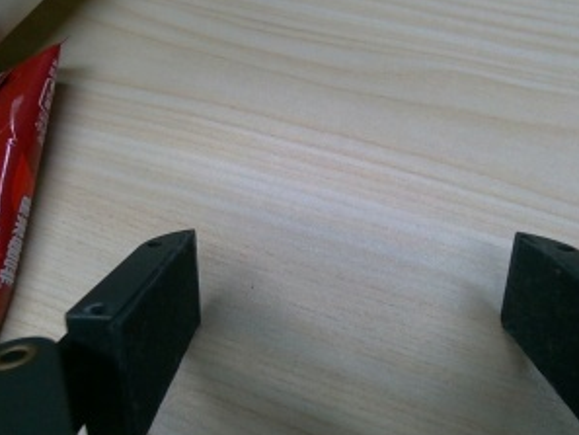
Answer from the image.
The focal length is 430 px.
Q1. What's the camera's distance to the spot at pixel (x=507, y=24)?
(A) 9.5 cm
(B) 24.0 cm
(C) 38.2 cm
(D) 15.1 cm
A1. (D)

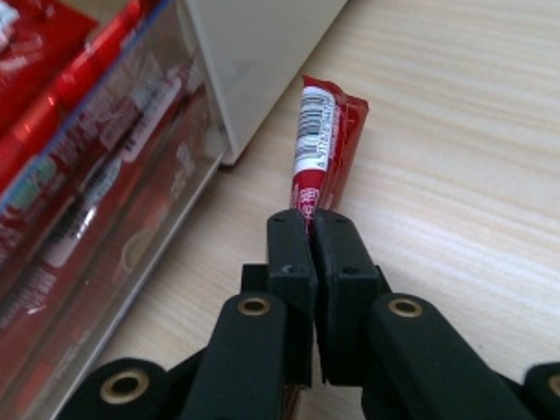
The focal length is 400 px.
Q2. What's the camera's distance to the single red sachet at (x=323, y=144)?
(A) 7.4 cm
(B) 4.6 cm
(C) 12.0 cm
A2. (C)

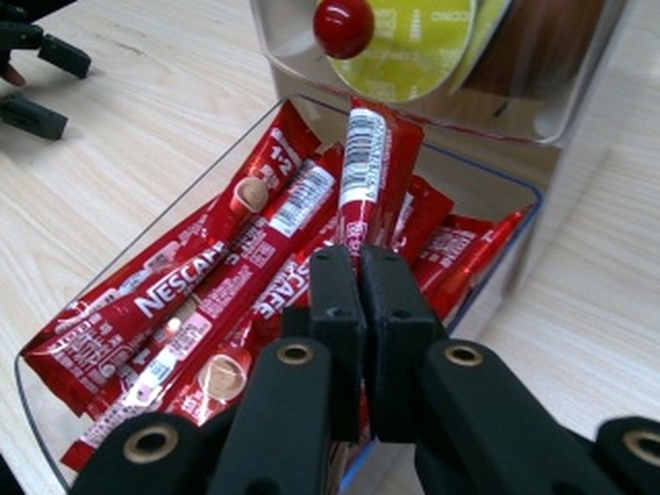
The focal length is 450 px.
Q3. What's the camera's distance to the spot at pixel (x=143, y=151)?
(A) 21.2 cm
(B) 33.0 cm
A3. (B)

